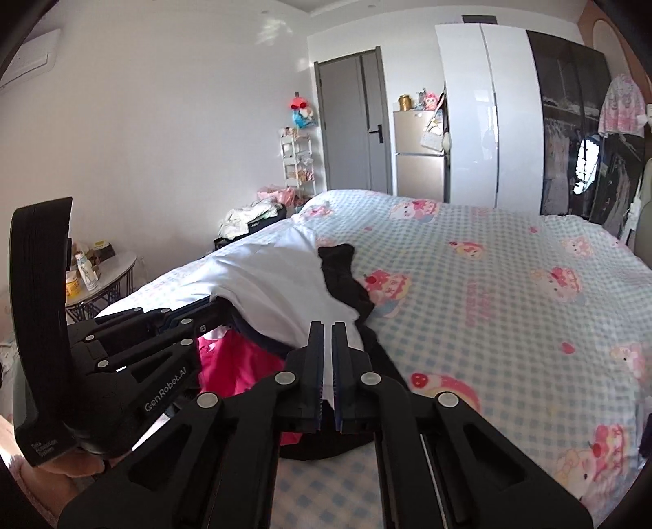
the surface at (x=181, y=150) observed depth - 1.64 m
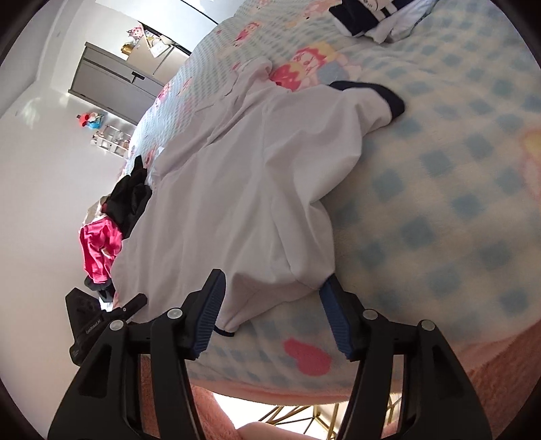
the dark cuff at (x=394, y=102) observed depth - 0.09 m
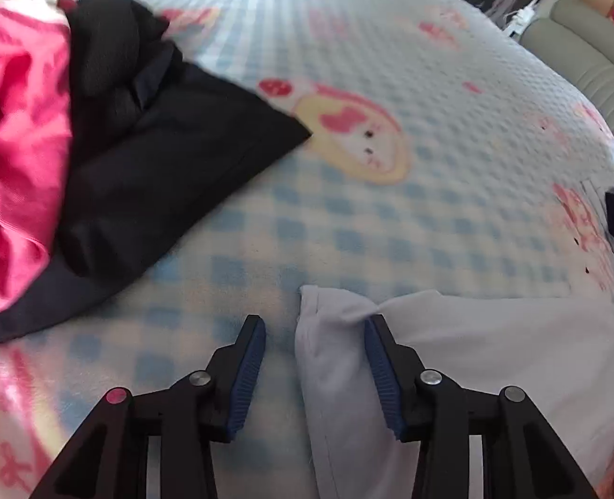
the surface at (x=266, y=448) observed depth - 0.09 m
